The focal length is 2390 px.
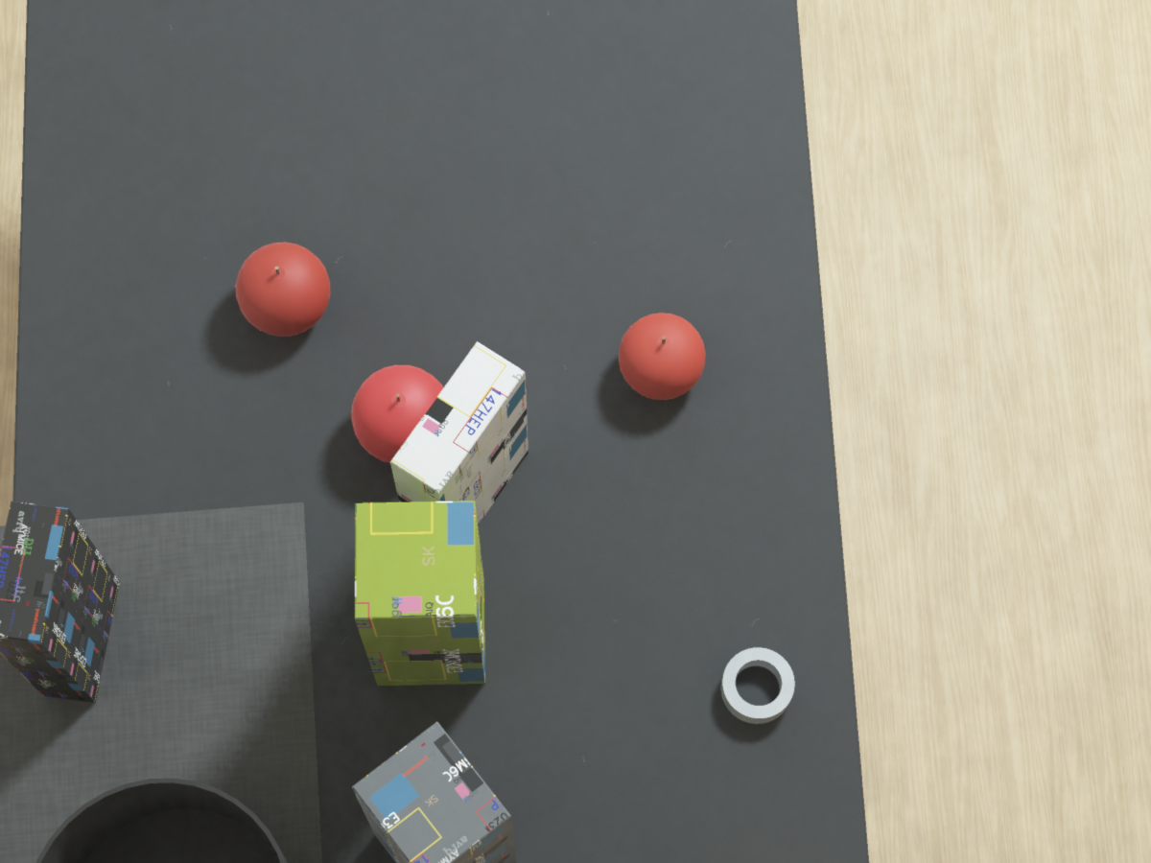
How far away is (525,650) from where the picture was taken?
165.2cm

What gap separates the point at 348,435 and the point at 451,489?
190mm

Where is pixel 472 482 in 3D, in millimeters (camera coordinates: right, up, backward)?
(-68, -34, -1579)

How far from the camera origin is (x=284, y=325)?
1.681m

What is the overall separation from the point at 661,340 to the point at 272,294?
0.897ft

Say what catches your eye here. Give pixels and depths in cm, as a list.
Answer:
- box (467, 436): 151.6 cm

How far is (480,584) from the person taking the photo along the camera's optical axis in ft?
5.121

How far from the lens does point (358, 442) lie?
1.698 m

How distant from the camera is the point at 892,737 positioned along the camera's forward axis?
224.1cm

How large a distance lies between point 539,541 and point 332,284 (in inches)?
9.67

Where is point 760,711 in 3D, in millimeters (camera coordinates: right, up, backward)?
(125, -190, -1620)

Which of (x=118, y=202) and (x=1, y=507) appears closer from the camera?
(x=118, y=202)

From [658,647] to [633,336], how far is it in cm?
21.8

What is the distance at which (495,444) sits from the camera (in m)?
1.575

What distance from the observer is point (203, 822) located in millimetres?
1609

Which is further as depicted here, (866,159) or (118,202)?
(866,159)

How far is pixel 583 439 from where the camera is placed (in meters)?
1.700
